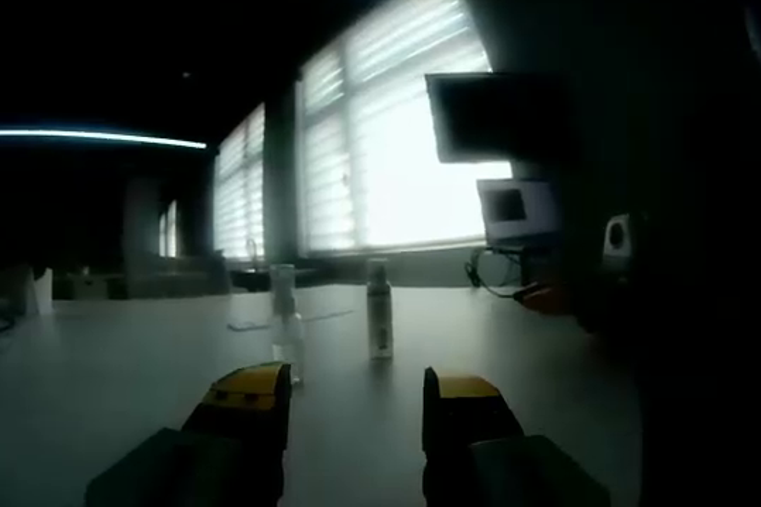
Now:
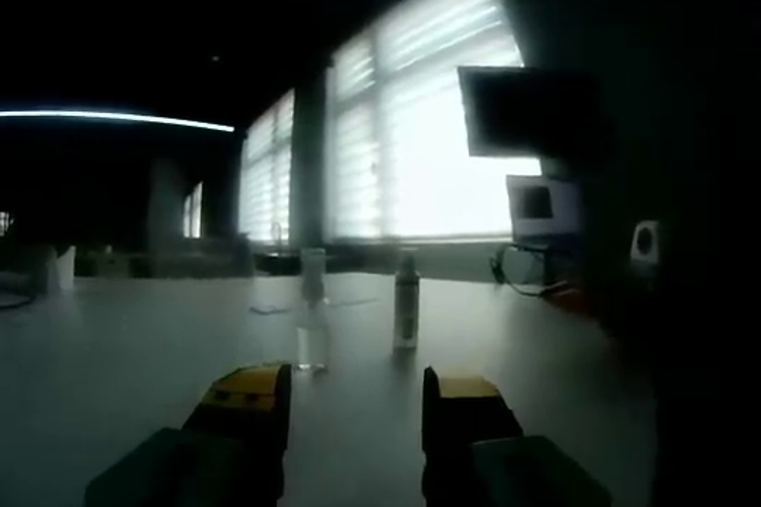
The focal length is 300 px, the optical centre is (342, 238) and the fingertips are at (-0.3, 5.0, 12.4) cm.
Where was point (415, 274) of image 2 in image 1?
[386, 284]
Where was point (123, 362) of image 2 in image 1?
[104, 383]
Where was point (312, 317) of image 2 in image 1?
[285, 332]
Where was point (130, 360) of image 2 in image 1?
[111, 381]
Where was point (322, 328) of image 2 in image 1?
[295, 343]
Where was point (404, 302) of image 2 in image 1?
[377, 313]
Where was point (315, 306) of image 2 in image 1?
[287, 321]
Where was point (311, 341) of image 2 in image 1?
[285, 356]
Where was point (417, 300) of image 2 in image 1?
[389, 310]
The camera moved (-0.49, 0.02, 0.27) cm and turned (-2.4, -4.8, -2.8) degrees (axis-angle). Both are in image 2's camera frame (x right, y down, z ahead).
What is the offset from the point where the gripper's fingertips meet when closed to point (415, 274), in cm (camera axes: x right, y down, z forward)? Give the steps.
Match in image 1: (386, 284)
Lens distortion: small
With the camera's turn undone = (386, 284) rotated by (2.4, 4.8, 2.8) degrees = (410, 275)
Parallax in x = 410 - 415 = -5 px, too small to triangulate
Depth ≈ 34.2 cm
Right of the camera ≈ 8.6 cm
Down from the camera ≈ 4.3 cm
Offset = (right, down, depth) - fingertips = (8.6, 4.3, 34.2) - (-0.3, 5.0, 12.4) = (8.9, -0.7, 21.8) cm
Between the fingers? no
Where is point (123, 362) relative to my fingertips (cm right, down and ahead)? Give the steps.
Match in image 1: (104, 383)
Lens distortion: too large to triangulate
Depth ≈ 23.2 cm
Right of the camera ≈ -23.0 cm
Down from the camera ≈ 13.0 cm
Offset = (right, down, depth) - fingertips = (-23.0, 13.0, 23.2) - (-0.3, 5.0, 12.4) = (-22.7, 8.0, 10.8) cm
Between the fingers? no
